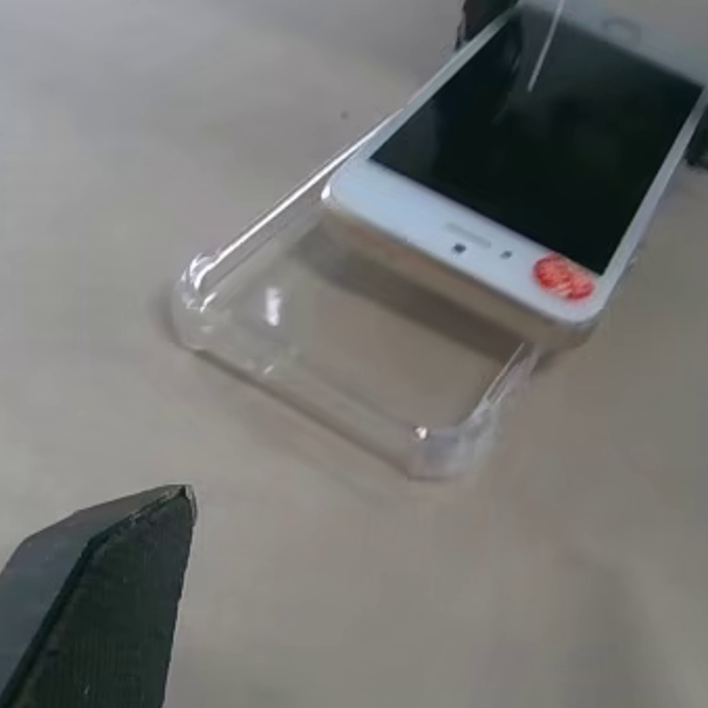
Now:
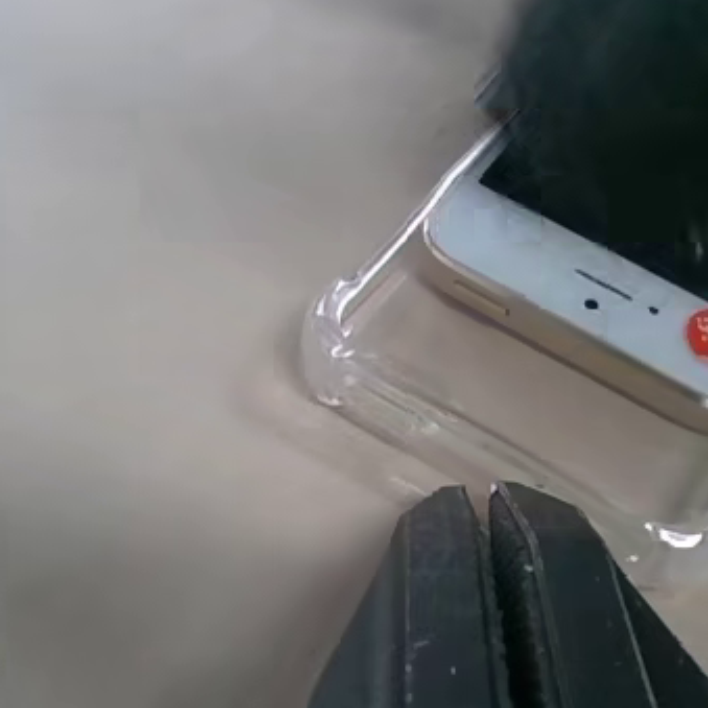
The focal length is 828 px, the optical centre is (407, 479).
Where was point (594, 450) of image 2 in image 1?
[443, 357]
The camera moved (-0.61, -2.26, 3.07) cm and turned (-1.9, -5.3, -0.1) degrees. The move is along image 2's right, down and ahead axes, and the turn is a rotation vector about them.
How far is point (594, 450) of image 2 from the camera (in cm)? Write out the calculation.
In image 1: (443, 357)
Lens distortion: small
Corrected for the turn = (443, 357) rotated by (1.9, 5.3, 0.1) degrees = (521, 328)
Disparity in y = 328 - 450 = -122 px
Pixels from centre = 328 - 479 = -151 px
Depth = (focal length * move down - pixels from centre * move ahead) / disparity = (828 * (-2.26) - (-151) * 3.07) / (-122) = (-1871.28 - (-463.57)) / (-122) = -1407.71 / (-122) = 11.5 cm
